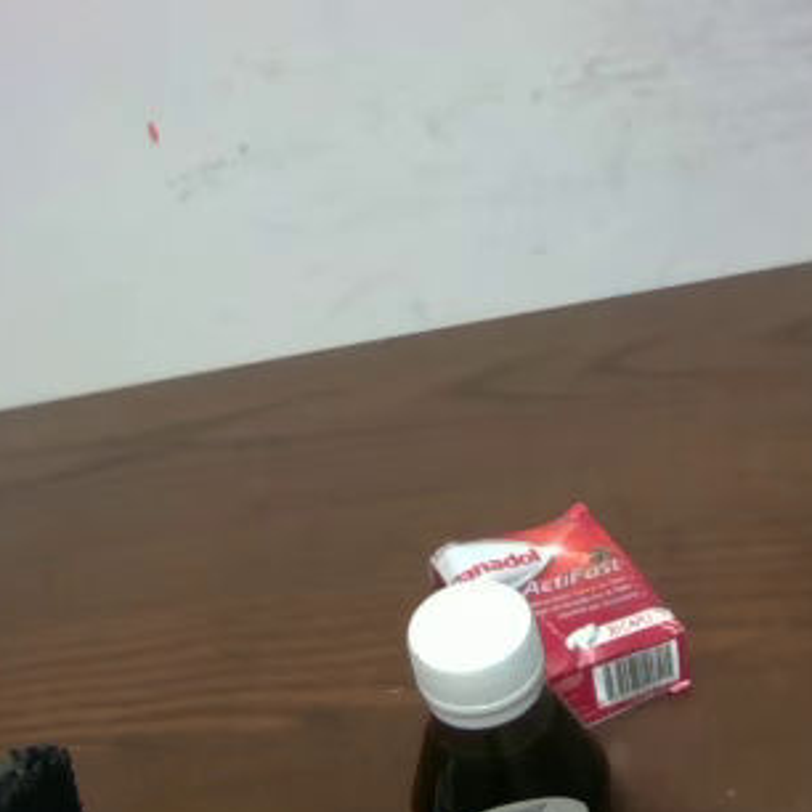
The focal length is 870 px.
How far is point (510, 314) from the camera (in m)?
0.612
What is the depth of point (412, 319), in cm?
61.3
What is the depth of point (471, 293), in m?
0.602
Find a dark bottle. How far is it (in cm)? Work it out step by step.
Position in the image: (510, 778)
Edges: (418, 772), (599, 750)
Size in pixels = √((599 - 418)² + (772 - 750)²) = 182 px
Physical size ≈ 4.7 cm
Distance from the camera = focal length × physical size / size in pixels = 870 × 4.7 / 182 = 22.5 cm
